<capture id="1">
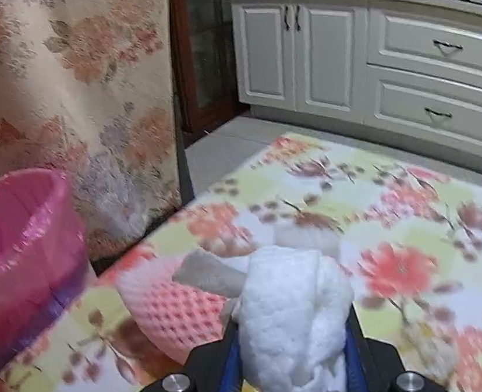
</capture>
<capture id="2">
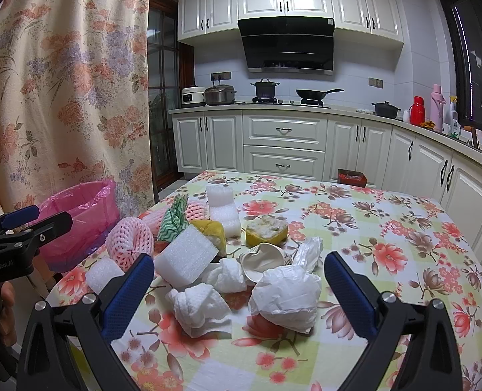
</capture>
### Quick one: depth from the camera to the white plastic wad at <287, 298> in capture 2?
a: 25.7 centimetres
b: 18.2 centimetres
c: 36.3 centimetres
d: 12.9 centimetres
b: 18.2 centimetres

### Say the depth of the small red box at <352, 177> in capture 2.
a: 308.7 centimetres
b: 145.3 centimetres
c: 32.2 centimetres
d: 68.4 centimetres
b: 145.3 centimetres

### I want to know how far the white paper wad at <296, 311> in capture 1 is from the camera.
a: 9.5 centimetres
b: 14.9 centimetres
a: 9.5 centimetres

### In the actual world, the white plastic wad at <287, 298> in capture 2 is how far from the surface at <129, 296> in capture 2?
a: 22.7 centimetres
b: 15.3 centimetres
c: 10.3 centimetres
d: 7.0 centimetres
b: 15.3 centimetres

